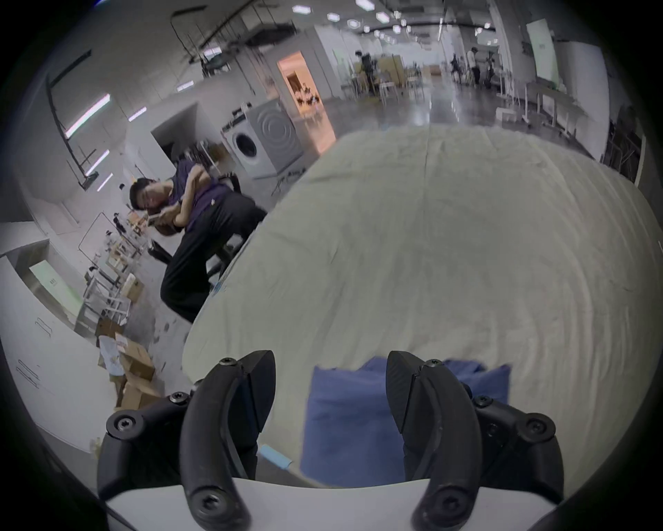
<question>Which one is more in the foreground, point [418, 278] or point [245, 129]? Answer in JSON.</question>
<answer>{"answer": "point [418, 278]"}</answer>
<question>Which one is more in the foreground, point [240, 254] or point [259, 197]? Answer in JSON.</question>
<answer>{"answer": "point [240, 254]"}</answer>
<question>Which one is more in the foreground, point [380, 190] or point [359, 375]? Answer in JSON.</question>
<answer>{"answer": "point [359, 375]"}</answer>
